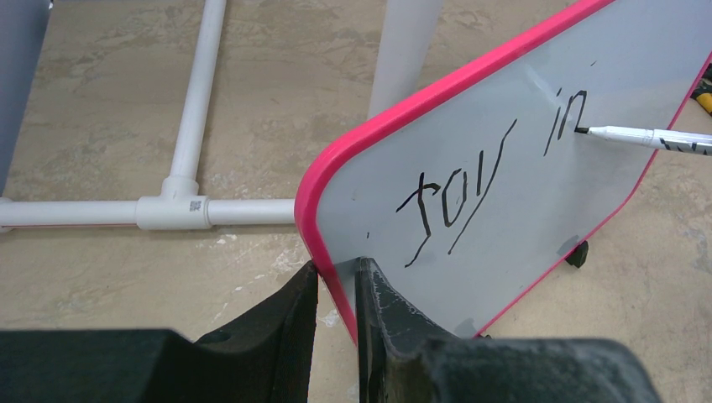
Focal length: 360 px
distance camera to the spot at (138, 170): 0.392 m
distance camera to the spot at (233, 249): 0.366 m
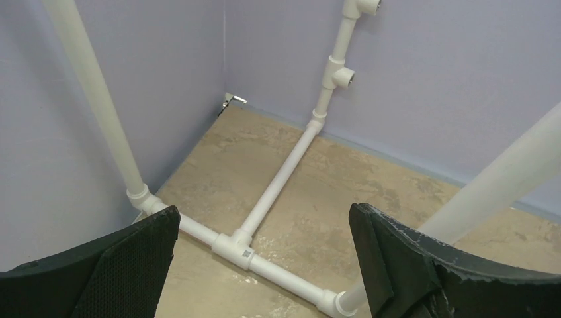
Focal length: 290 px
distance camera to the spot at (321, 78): 0.613 m
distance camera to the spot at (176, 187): 0.547 m
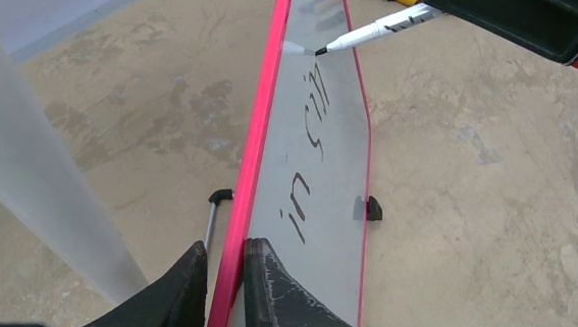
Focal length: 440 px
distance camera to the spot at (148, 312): 0.085 m
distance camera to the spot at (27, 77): 0.491 m
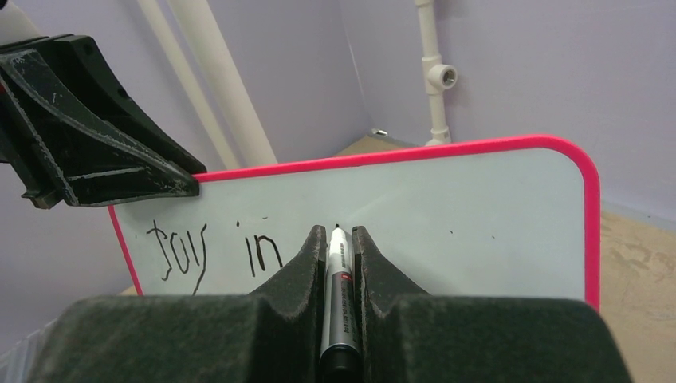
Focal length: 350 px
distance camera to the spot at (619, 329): 0.339 m
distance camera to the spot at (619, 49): 0.391 m
